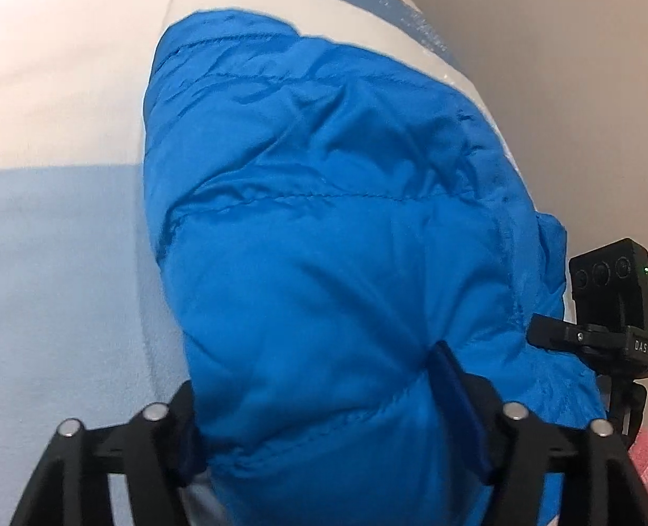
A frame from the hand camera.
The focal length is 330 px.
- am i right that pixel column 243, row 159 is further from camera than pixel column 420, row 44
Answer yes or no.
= no
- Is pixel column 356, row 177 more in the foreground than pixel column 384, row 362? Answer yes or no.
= no
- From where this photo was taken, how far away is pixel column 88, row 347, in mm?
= 98
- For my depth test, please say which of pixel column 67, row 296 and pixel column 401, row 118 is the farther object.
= pixel column 401, row 118
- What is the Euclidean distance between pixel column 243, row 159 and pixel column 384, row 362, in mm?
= 79
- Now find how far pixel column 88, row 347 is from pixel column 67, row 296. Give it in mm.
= 22
